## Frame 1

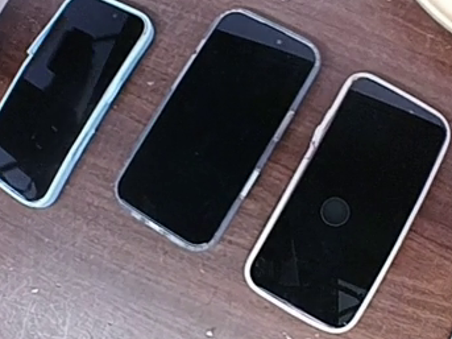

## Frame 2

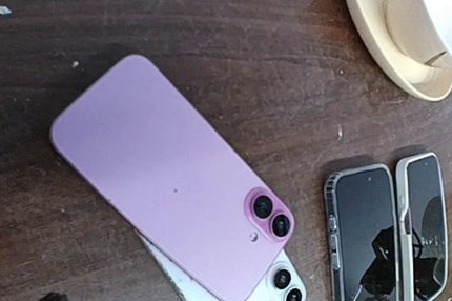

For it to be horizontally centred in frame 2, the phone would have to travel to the right.
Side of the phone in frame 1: right.
